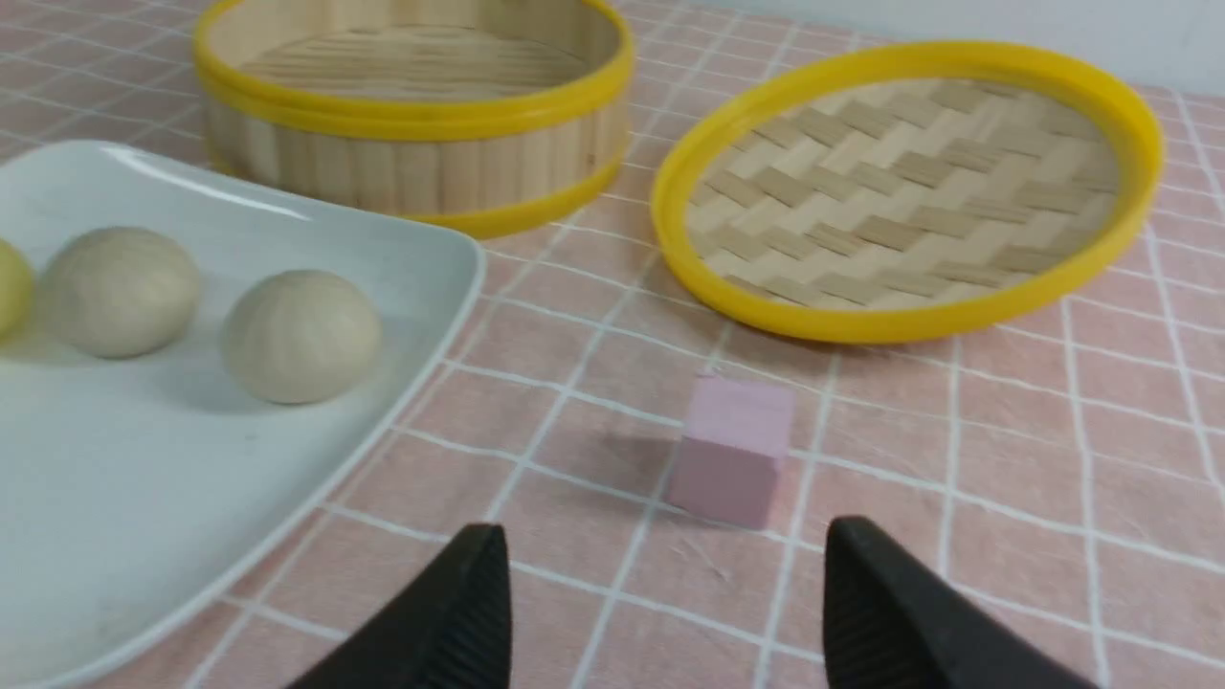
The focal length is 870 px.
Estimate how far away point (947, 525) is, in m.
0.30
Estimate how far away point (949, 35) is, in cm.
69.8
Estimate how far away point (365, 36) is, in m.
0.54
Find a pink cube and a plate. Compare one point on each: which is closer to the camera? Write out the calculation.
Pink cube: at (742, 412), depth ≈ 28.2 cm
Plate: at (912, 189), depth ≈ 43.1 cm
Compare the depths: 28.2 < 43.1
Closer to the camera: pink cube
